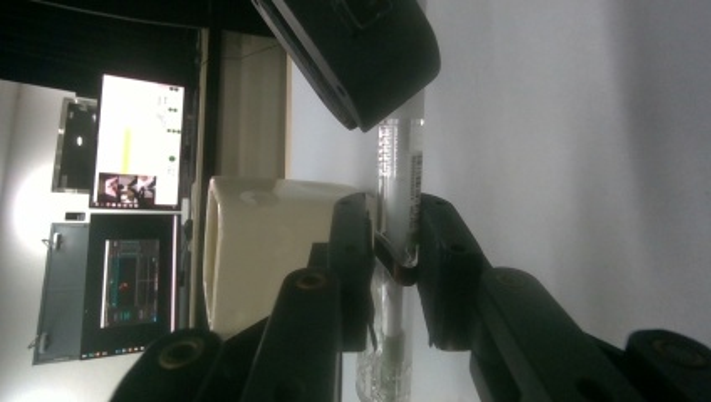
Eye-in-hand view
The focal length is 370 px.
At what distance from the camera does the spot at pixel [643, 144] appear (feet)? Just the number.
0.4
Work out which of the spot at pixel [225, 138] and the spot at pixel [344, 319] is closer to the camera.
spot at pixel [344, 319]
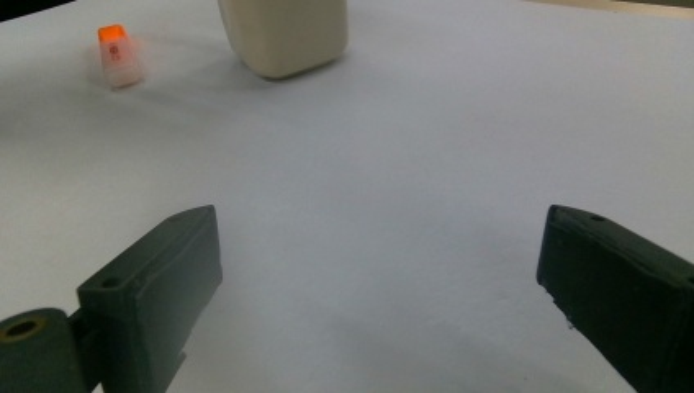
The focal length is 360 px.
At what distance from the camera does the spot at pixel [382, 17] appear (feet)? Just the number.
1.1
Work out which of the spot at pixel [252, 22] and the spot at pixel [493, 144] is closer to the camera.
spot at pixel [493, 144]
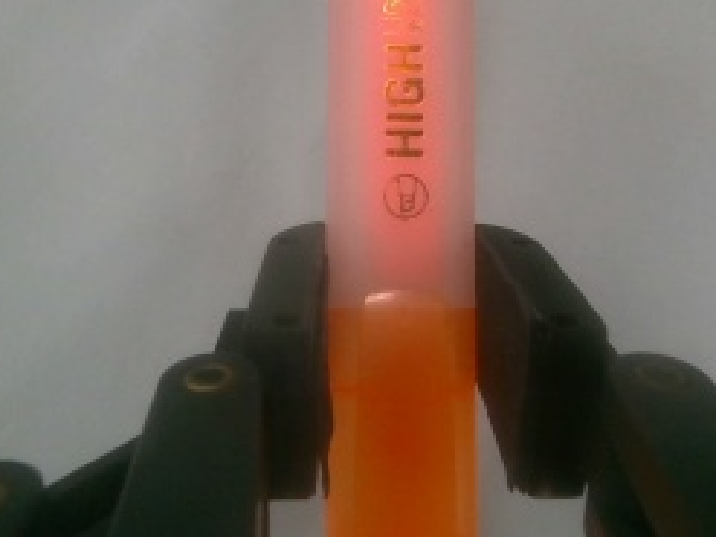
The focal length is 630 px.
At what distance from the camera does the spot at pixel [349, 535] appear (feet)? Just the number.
0.3
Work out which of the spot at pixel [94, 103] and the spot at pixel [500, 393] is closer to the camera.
spot at pixel [500, 393]
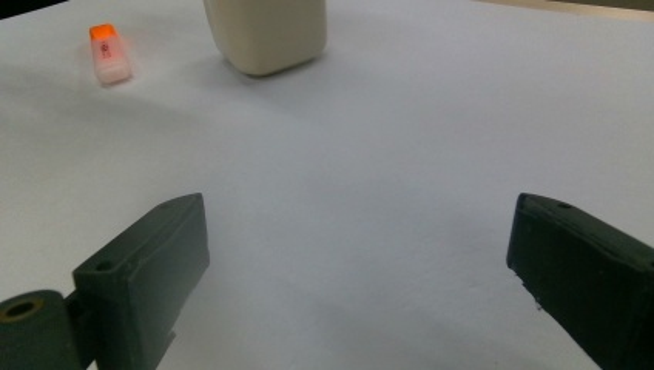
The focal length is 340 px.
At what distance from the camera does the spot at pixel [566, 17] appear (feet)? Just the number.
1.0
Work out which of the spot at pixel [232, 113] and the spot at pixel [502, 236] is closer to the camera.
spot at pixel [502, 236]
